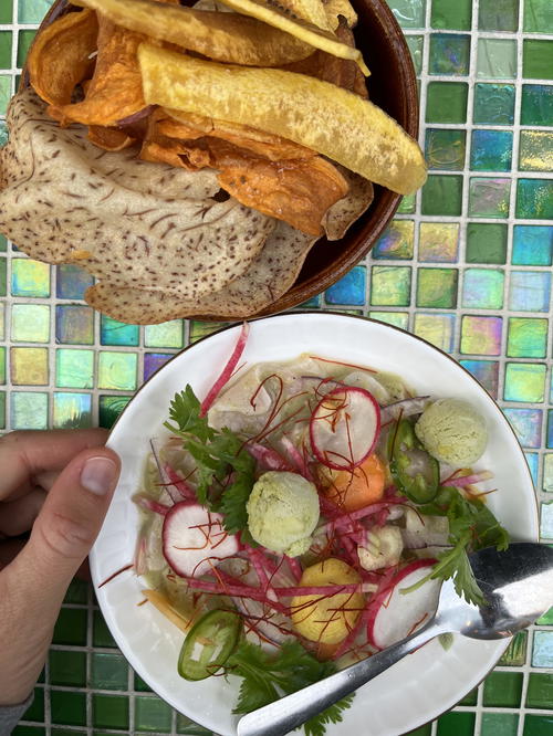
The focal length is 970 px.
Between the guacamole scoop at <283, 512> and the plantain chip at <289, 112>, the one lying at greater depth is the guacamole scoop.
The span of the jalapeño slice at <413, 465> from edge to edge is 18 millimetres.
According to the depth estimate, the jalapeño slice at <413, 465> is 392 millimetres from the camera.
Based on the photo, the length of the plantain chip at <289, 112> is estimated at 97 millimetres.
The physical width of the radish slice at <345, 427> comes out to 28 millimetres.
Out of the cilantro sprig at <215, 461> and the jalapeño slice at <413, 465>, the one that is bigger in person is the cilantro sprig.
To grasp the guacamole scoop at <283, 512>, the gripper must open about 27 millimetres.
